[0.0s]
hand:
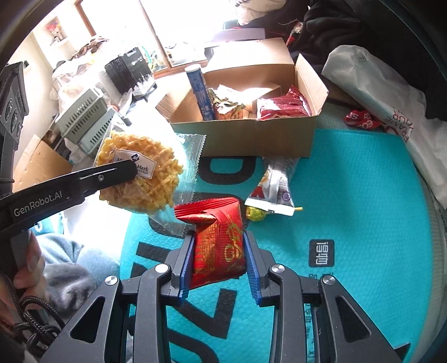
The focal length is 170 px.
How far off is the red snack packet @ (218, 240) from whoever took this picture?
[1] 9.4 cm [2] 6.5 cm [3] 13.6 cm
1
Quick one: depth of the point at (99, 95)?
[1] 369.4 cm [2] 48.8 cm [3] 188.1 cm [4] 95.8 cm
4
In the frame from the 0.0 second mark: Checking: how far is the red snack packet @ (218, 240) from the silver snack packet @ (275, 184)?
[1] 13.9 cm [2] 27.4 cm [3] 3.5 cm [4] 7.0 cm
1
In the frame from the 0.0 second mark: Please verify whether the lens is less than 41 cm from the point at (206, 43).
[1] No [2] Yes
1
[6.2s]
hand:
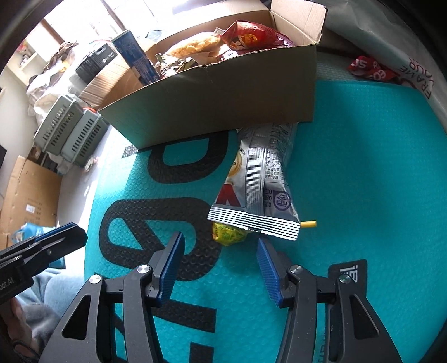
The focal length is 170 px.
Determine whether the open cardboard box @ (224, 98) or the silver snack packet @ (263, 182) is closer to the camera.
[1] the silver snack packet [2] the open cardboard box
1
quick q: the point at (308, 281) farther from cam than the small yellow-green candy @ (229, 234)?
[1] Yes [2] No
2
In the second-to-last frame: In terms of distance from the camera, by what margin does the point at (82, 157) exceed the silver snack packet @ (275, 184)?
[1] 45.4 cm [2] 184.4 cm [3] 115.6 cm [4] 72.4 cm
3
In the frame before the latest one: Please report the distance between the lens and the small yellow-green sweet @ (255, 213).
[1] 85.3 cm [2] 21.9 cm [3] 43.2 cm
2
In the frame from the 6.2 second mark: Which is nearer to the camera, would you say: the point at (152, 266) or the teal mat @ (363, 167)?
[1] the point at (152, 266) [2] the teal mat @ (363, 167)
1
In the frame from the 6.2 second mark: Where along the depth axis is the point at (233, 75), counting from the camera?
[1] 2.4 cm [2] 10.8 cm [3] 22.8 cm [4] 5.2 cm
2
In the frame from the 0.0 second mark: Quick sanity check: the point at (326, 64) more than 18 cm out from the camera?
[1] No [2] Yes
2
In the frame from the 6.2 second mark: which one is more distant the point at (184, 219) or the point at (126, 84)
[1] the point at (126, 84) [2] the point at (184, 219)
1
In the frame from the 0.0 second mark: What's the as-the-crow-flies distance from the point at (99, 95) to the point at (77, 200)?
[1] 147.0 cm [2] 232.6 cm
1
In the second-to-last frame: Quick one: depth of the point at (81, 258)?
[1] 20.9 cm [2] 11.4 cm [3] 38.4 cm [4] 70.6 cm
1
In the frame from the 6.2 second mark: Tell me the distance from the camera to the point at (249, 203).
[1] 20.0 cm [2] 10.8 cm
2
